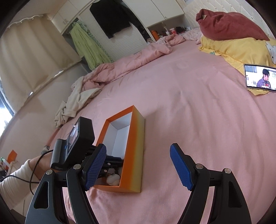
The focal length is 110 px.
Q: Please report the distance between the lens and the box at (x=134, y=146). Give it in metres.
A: 0.241
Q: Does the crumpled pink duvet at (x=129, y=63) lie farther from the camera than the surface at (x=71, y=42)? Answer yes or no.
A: No.
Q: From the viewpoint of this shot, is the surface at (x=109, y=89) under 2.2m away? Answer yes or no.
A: Yes.
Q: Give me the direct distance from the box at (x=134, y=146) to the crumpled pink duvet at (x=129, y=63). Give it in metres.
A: 1.001
